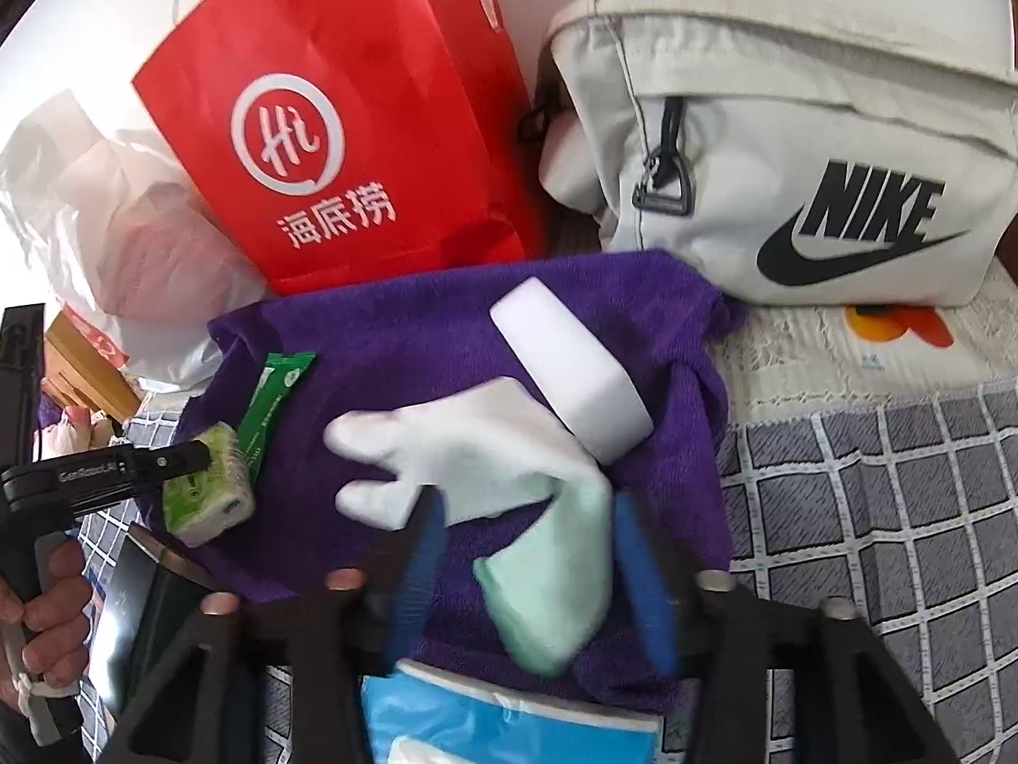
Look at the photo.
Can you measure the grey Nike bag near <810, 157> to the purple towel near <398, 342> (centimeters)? approx 26.6 centimeters
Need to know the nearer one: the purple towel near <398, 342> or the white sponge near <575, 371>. It's the white sponge.
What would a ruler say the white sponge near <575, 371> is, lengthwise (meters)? Somewhere around 0.090 meters.
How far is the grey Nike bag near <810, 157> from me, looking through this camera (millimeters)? It's 154 millimeters away.
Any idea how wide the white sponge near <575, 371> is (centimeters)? About 2.9 centimeters, judging by the image.
